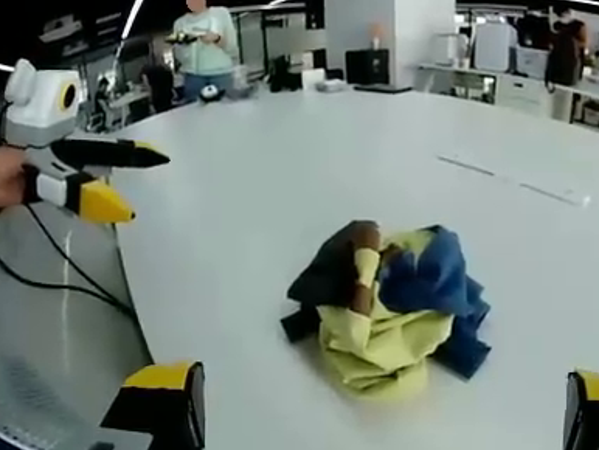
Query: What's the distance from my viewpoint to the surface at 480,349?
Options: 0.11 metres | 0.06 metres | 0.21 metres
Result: 0.21 metres
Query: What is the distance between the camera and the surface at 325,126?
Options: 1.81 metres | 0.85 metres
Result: 0.85 metres
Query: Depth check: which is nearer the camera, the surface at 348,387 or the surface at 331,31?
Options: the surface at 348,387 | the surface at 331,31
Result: the surface at 348,387
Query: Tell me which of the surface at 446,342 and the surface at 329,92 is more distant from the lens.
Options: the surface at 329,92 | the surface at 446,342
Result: the surface at 329,92
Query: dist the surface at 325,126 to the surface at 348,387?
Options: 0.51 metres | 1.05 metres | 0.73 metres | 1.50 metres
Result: 0.73 metres
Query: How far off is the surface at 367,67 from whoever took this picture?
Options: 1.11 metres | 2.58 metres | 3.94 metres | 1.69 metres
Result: 2.58 metres
